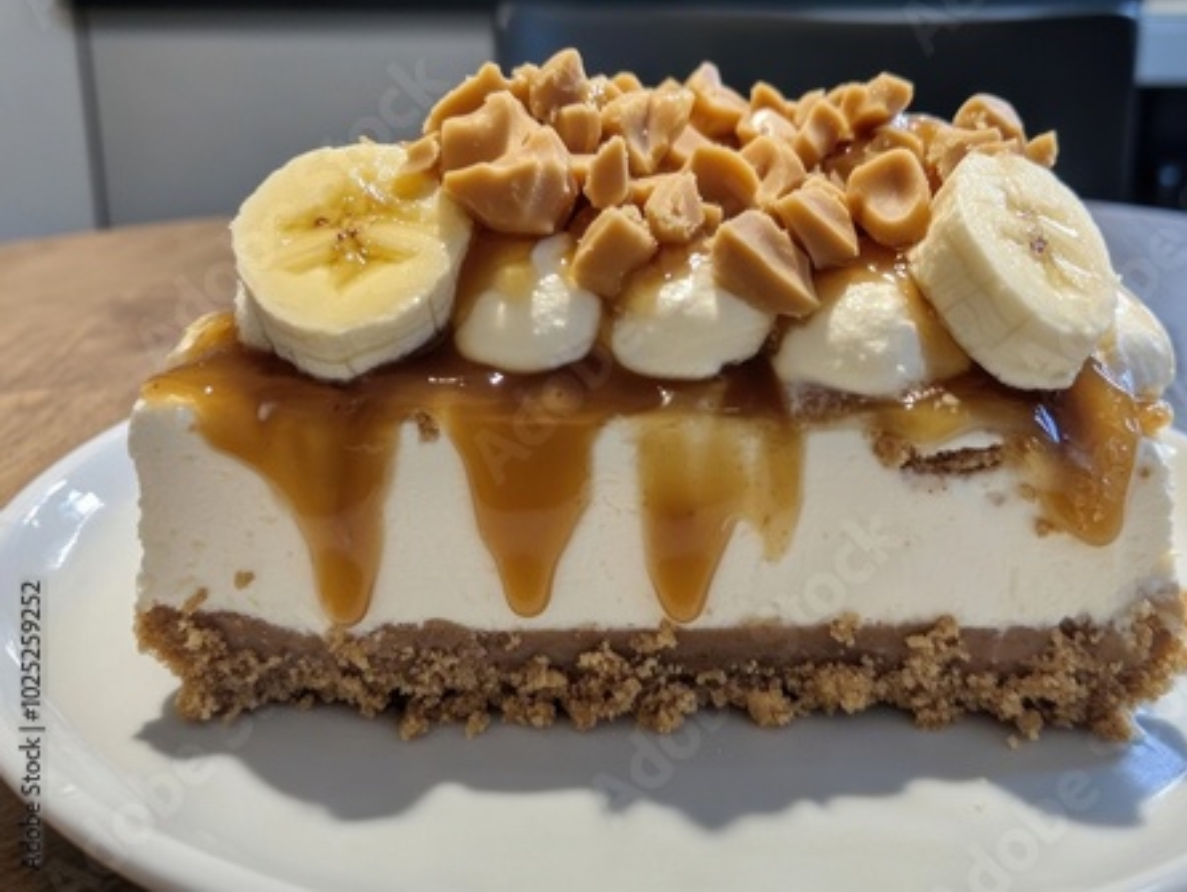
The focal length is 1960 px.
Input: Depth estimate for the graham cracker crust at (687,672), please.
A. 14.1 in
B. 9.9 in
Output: B
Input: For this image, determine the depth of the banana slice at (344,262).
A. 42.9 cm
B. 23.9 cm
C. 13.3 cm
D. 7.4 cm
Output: B
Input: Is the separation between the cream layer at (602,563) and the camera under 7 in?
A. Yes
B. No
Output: B
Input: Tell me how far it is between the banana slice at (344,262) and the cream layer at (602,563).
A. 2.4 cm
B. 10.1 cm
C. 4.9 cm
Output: C
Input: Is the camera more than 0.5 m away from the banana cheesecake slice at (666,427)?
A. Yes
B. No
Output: B
